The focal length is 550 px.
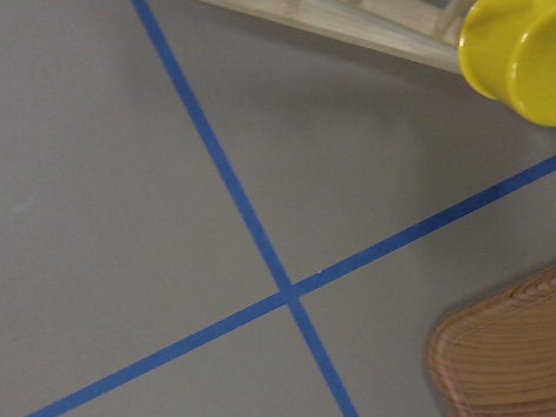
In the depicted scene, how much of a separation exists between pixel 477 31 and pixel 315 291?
19.8cm

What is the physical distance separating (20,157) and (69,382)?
164 mm

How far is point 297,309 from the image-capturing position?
38.5cm

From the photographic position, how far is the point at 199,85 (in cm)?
39.3

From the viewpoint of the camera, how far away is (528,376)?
0.359 m

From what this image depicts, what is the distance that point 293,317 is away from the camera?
0.385 meters

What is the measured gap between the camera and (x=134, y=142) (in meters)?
0.394

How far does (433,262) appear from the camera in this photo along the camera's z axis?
380mm

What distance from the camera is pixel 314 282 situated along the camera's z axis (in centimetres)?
38.5

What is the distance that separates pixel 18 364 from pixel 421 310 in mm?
290

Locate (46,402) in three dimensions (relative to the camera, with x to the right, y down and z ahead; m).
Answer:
(-0.165, 0.139, 0.392)

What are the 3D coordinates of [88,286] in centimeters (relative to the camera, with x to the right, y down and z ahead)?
(-13.4, 5.5, 39.3)

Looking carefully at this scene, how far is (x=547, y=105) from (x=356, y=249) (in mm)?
155

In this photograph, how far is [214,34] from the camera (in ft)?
1.292

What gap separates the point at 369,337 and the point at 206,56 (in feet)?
0.756

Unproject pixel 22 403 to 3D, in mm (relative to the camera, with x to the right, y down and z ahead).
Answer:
(-182, 140, 393)

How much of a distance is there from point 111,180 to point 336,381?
0.214m

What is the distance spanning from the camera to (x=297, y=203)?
38.7cm
